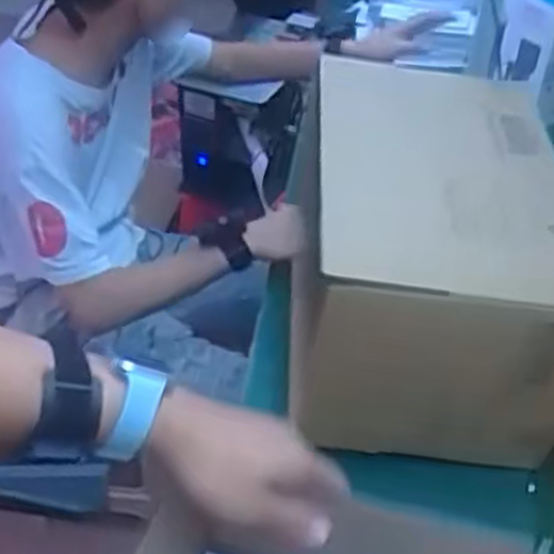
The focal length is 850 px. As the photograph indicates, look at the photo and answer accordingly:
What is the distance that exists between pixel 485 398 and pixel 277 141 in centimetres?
83.1

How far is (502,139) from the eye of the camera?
1.096 m

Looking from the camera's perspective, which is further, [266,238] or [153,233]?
[153,233]

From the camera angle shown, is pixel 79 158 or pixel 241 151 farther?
pixel 241 151

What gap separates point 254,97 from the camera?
1514 mm

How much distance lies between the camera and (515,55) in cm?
152.9

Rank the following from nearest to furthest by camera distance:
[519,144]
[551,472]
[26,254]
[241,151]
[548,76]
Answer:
[551,472], [519,144], [26,254], [548,76], [241,151]

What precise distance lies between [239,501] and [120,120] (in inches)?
37.06

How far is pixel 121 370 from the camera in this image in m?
0.494

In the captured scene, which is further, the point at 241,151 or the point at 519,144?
the point at 241,151

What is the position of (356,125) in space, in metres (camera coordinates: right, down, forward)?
(0.110, -0.210, 1.188)

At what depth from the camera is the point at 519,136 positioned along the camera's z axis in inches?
42.31

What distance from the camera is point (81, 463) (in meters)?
0.481

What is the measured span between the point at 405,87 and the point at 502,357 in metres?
0.448

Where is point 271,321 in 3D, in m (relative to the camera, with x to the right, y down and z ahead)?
(-0.008, 0.062, 1.176)

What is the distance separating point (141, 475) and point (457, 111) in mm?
901

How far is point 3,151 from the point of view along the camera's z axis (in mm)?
1161

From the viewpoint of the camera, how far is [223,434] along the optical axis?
1.719 ft

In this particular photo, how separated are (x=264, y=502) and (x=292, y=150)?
1.116 metres

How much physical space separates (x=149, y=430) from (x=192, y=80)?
1.156 m

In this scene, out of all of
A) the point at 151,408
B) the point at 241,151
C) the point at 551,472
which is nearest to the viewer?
the point at 151,408

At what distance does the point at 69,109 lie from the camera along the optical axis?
1.172 metres

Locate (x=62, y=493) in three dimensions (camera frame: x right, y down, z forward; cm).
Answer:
(-12.2, 12.3, 47.1)
